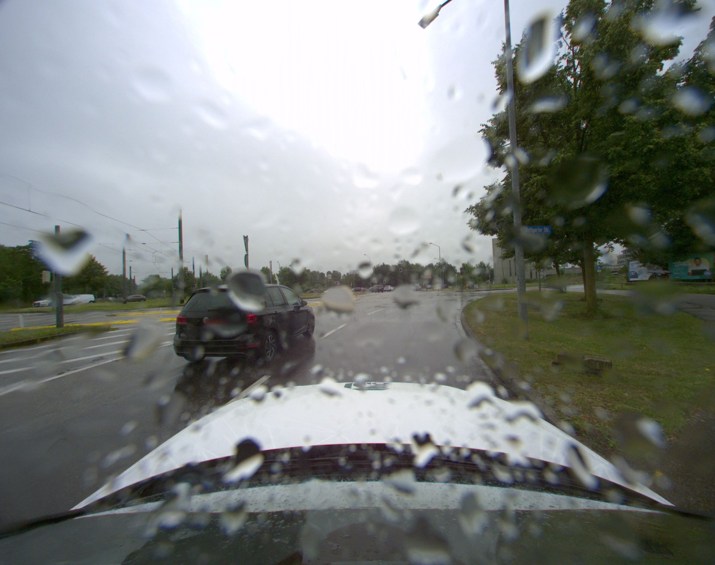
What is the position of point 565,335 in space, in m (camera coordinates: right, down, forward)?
(5.07, 1.36, 6.70)

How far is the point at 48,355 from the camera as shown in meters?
6.17

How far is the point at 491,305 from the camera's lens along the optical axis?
14.8 meters

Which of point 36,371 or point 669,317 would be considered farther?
point 669,317

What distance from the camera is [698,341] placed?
5584mm

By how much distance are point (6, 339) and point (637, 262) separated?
51495 mm

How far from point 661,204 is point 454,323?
663cm

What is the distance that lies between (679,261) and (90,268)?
96.2 m

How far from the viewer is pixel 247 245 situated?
11.9 metres

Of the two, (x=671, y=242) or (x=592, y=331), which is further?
(x=671, y=242)

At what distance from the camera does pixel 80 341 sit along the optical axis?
779 cm

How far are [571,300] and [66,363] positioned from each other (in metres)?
23.4

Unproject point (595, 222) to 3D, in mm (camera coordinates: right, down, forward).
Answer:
(9443, -2346, 10820)

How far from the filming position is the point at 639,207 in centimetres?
1051

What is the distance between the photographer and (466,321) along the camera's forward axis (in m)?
9.52

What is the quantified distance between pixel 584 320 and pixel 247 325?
1072 cm

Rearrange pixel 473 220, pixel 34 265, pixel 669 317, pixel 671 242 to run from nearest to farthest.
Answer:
1. pixel 669 317
2. pixel 473 220
3. pixel 671 242
4. pixel 34 265

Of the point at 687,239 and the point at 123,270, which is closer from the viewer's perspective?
the point at 687,239

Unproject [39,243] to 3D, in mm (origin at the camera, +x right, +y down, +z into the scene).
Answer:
(-67108, -7700, 55605)

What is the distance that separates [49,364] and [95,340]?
3085mm

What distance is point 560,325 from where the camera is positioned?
849 centimetres

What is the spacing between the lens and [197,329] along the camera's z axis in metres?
4.49

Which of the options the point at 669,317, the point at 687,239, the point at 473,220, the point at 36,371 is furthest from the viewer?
the point at 687,239
